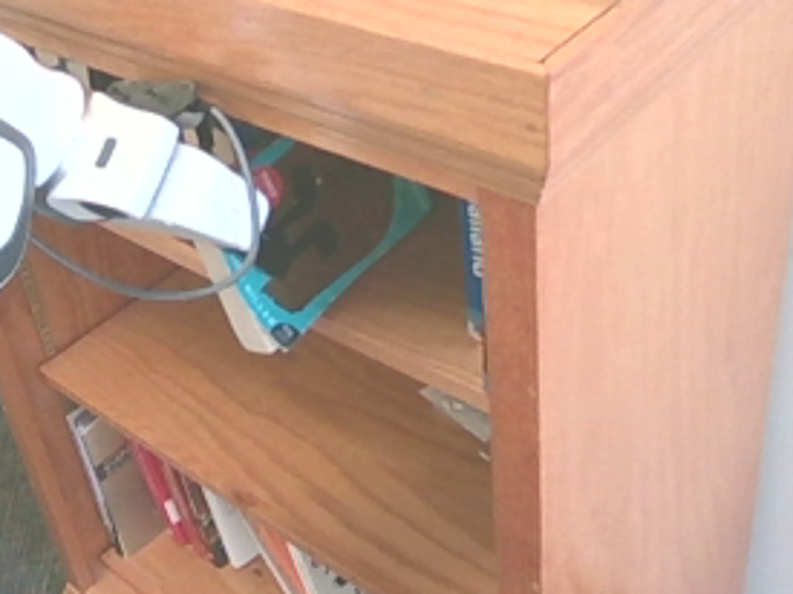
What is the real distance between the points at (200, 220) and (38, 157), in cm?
10.4
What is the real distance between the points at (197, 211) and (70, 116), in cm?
9.7
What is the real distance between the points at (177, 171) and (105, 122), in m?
0.057
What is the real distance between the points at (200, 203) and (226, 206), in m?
0.018
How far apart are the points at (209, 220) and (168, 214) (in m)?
0.026
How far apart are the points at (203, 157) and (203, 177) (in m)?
0.013
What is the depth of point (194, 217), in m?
0.689
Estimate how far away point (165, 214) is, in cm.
68.6
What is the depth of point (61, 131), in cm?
68.7
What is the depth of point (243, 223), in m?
0.707
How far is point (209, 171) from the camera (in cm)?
69.4
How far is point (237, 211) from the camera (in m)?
0.704
